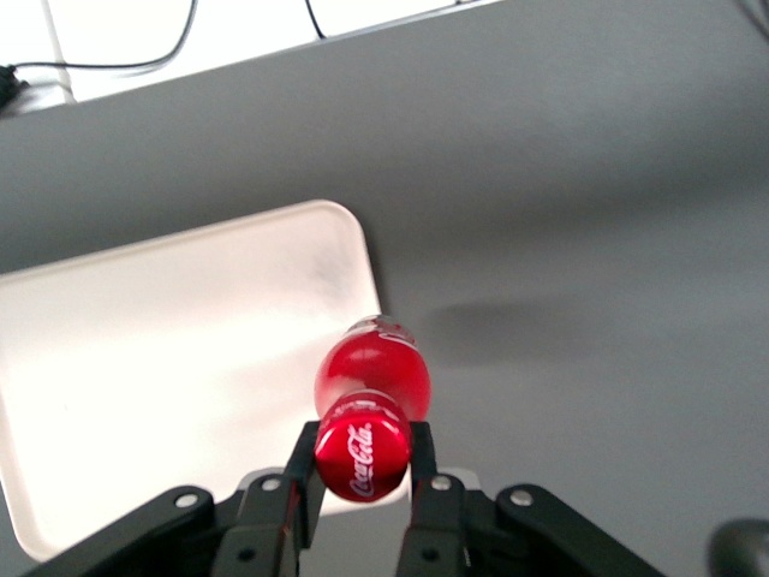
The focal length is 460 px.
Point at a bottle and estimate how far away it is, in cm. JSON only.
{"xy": [358, 421], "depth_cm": 12.3}
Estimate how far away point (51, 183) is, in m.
0.405
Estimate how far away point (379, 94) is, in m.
0.386
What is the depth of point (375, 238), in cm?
39.4
